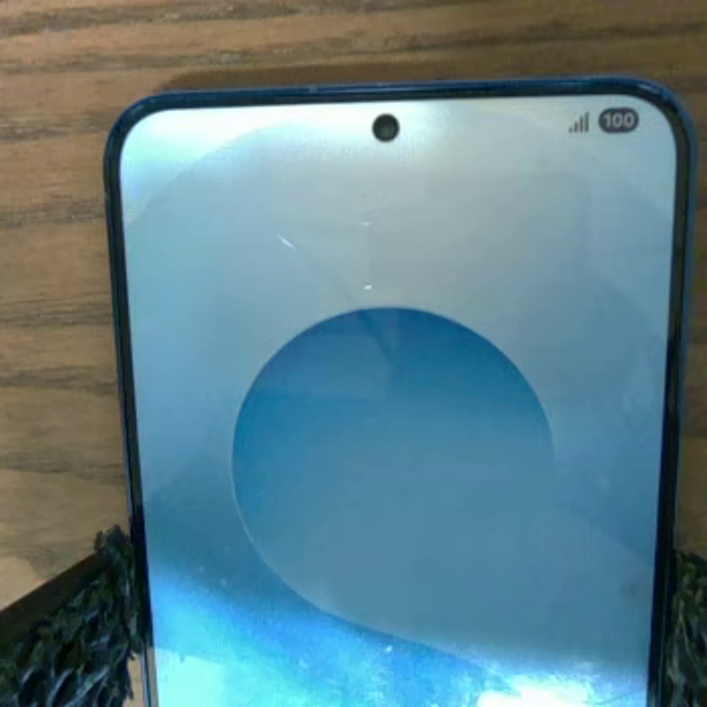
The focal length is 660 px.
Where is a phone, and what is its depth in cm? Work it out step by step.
Pixel: (400, 248)
Opposite edges: (123, 400), (679, 400)
Span in pixels = 679 - 123 = 556 px
Real span ≈ 7.5 cm
Distance from the camera = focal length · real span / span in pixels = 660 · 7.5 / 556 = 8.9 cm
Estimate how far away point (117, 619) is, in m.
0.091
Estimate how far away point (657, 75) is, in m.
0.085
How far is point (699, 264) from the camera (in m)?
0.089
